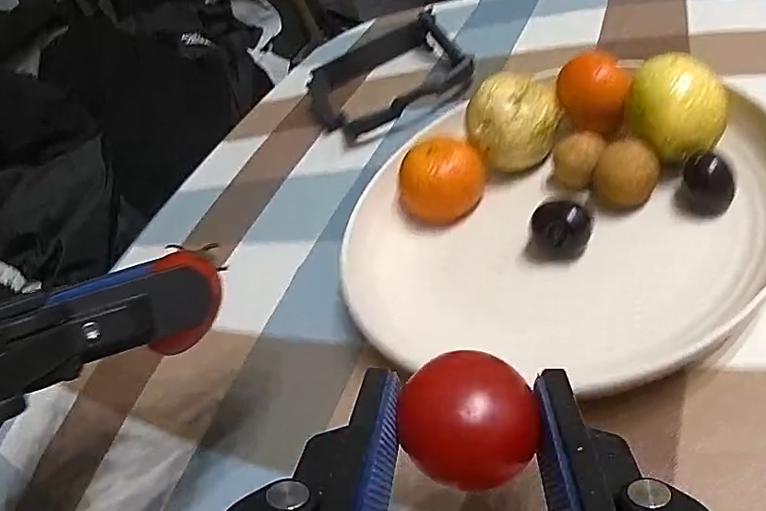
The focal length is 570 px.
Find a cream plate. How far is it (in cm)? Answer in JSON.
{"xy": [660, 284], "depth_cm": 20.8}
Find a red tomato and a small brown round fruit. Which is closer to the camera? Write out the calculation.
Red tomato: pixel (465, 413), depth ≈ 10.7 cm
Small brown round fruit: pixel (624, 176), depth ≈ 22.8 cm
Compare the depths: 10.7 < 22.8
Answer: red tomato
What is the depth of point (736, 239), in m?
0.207
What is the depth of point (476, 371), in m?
0.112
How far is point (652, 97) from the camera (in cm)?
22.7
